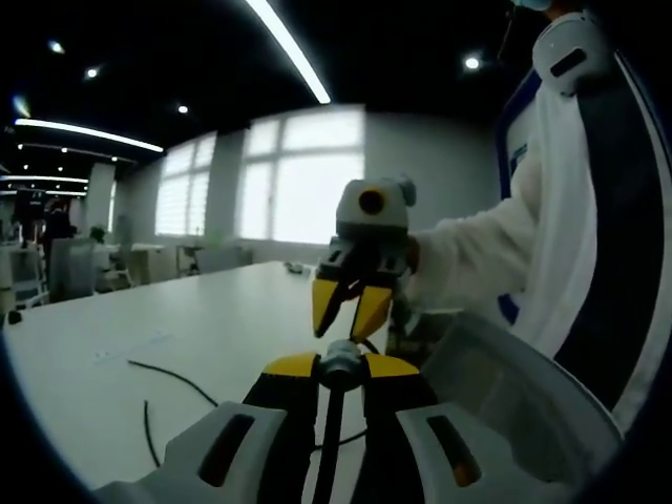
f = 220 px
Operator: By how much does the camera's distance to the surface at column 439, row 120 exceed its distance to the surface at column 176, row 355 (feet)?
Robot: 5.8 feet
Operator: Okay, the surface at column 258, row 256 versus the surface at column 267, row 340: which one's closer to the camera?
Robot: the surface at column 267, row 340
Operator: What is the depth value of the surface at column 249, row 131 (feet)?
Robot: 8.9 feet
Operator: What's the depth to the surface at column 183, row 117 (feet)?
Robot: 8.1 feet
Operator: The surface at column 173, row 275 — depth (feet)?
Robot: 9.5 feet
